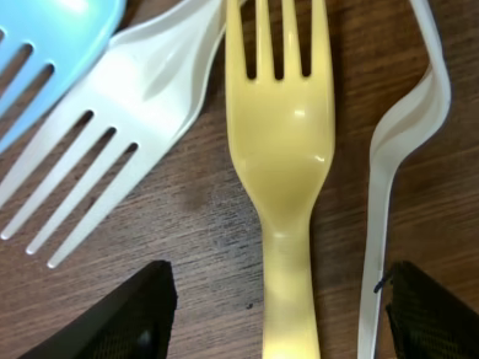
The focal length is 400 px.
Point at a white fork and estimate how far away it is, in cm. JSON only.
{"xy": [119, 132], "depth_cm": 10.2}
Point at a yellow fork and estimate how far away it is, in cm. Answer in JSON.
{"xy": [279, 150], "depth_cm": 9.9}
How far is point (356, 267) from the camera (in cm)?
12.1
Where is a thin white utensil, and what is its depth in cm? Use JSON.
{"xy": [408, 127], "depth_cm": 10.2}
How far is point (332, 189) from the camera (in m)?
0.110
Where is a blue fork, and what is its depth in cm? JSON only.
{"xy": [32, 1], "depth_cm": 8.8}
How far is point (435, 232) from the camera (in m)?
0.117
